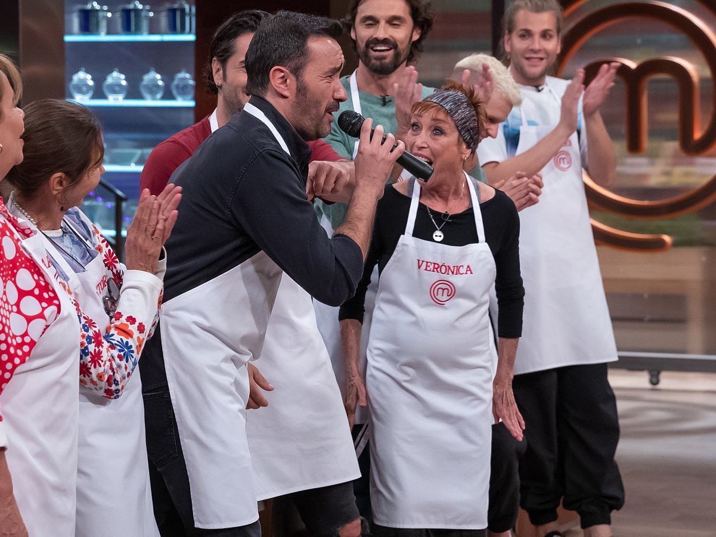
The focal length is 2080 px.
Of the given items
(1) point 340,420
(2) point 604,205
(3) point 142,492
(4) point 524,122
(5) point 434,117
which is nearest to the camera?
(3) point 142,492

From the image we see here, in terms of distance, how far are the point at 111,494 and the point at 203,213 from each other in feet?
1.84

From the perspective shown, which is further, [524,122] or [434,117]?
[524,122]

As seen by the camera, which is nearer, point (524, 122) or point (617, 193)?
point (524, 122)

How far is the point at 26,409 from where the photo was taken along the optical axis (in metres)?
2.86

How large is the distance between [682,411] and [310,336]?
7207 mm

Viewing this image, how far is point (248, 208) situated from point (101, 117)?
310 inches

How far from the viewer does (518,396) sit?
628 cm

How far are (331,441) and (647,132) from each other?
370 inches

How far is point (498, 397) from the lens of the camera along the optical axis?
5287mm

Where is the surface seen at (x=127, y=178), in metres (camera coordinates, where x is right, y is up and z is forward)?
(-1.24, 0.48, 11.19)

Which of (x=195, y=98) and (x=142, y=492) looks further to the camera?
(x=195, y=98)

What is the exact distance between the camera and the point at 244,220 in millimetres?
3503

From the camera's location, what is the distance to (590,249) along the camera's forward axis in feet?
21.0

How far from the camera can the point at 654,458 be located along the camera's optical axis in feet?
29.4

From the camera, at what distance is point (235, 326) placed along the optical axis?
145 inches

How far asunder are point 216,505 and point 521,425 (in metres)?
1.78

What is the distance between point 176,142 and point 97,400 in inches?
60.5

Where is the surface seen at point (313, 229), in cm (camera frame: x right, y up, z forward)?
(-7, 7, 347)

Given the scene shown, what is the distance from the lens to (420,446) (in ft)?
15.9

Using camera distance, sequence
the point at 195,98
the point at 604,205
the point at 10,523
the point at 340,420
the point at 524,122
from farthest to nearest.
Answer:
1. the point at 604,205
2. the point at 195,98
3. the point at 524,122
4. the point at 340,420
5. the point at 10,523

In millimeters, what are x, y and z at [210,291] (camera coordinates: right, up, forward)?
(-258, -41, 3634)

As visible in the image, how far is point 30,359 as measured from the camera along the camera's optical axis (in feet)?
9.32
